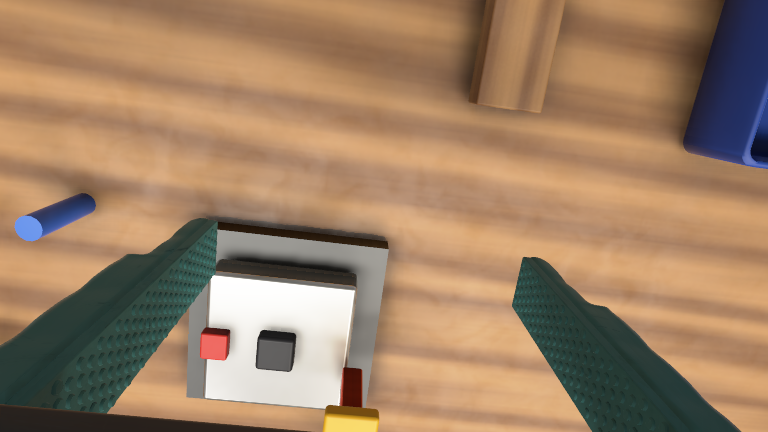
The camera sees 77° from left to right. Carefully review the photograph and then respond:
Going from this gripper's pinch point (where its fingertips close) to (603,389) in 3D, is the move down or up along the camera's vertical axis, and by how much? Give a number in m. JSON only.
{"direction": "down", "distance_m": 0.027}

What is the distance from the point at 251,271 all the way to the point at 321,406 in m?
0.12

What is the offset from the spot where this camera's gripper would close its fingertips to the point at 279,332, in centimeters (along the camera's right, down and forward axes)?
(-7.4, 6.8, 16.1)

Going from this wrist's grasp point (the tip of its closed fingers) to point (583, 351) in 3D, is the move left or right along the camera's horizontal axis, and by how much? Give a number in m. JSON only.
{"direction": "right", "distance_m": 0.067}

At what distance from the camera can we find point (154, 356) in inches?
16.94

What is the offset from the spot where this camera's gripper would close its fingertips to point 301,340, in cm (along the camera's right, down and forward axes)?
(-5.8, 7.6, 16.8)

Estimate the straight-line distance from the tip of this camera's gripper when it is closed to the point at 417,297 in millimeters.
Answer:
228

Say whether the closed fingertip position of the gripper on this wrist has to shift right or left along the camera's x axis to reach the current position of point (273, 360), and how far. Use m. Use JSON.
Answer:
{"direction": "left", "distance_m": 0.077}

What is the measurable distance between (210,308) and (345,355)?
10.9cm

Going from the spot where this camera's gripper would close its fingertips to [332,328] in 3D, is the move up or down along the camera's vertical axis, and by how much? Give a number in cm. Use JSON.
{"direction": "down", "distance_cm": 6.6}

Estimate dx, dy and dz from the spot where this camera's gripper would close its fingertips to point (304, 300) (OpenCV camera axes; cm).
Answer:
(-5.4, 4.3, 15.9)

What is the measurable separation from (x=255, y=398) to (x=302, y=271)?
4.32 inches

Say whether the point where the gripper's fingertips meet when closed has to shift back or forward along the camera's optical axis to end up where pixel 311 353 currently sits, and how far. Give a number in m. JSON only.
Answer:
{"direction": "forward", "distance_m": 0.171}

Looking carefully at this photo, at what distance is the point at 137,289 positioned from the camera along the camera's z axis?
13.3 centimetres

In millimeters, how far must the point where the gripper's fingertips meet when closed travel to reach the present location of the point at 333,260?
189

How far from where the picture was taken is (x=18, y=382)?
0.297 ft

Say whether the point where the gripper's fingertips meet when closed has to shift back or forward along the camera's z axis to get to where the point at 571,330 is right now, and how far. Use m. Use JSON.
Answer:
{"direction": "back", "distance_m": 0.050}

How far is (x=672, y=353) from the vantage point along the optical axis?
0.45 m

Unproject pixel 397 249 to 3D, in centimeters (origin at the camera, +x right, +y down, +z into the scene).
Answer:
(1.2, 2.9, 41.3)

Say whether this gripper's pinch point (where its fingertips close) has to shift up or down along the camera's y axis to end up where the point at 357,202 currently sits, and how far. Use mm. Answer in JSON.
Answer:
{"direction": "up", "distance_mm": 32}
